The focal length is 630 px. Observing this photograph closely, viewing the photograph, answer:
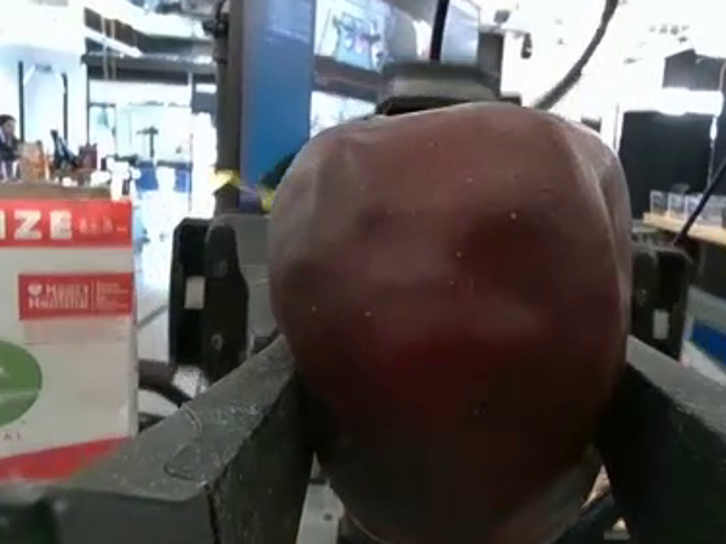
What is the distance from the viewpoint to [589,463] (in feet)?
0.315

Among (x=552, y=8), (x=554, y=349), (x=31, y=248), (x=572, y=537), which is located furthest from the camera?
(x=552, y=8)

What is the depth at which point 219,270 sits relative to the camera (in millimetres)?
225

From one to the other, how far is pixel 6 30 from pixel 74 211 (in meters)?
4.894

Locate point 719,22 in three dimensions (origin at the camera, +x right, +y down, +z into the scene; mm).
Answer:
(2555, -1790, 4276)

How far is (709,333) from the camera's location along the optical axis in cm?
232.3

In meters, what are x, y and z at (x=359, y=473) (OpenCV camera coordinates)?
(0.000, 0.031, 0.096)

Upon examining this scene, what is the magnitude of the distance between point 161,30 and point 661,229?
3617 millimetres

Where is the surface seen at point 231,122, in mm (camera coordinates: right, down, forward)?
(-159, -182, 772)

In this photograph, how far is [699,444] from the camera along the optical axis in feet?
0.227

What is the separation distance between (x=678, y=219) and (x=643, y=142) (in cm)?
157.9

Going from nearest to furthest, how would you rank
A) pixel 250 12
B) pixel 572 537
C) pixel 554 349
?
pixel 554 349
pixel 572 537
pixel 250 12

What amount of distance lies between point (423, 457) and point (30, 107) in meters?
4.954

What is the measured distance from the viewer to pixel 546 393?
0.279ft

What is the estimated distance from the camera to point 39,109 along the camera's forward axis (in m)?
4.371

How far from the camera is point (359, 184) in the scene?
0.284 feet

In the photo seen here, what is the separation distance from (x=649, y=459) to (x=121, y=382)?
1.066 feet

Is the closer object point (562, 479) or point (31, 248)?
point (562, 479)

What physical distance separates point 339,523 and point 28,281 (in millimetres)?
361

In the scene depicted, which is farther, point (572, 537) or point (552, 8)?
point (552, 8)

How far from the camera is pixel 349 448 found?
9.4 centimetres

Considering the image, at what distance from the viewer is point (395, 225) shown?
0.084m
